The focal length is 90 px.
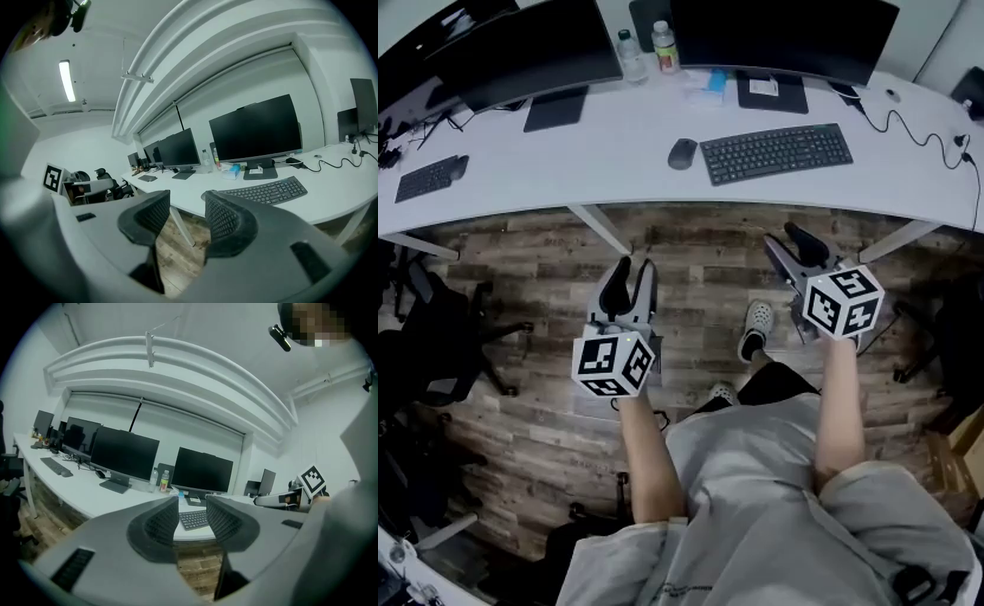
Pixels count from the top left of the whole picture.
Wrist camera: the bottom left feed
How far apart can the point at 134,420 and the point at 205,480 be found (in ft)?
3.824

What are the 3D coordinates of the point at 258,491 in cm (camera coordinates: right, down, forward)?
(93.5, 52.7, 101.9)

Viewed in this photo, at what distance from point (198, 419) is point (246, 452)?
0.942 m

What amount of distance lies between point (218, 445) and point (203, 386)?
86.2 cm

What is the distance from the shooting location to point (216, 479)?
76.4 centimetres

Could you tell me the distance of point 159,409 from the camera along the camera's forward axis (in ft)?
3.732

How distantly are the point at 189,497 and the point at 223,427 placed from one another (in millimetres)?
1130

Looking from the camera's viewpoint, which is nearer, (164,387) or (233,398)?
(164,387)

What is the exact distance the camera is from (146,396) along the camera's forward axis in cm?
101.8

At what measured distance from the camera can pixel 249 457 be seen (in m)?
1.264

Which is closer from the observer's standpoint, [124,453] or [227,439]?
[124,453]

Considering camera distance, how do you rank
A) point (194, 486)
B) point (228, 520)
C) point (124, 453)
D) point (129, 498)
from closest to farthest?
1. point (228, 520)
2. point (129, 498)
3. point (124, 453)
4. point (194, 486)

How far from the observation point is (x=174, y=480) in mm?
676

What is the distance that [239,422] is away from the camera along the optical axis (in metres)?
1.207

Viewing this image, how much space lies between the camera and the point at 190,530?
0.367 m

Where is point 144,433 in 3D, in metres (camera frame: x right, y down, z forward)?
(-0.616, -0.267, 1.078)

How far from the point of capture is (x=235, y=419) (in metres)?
1.191
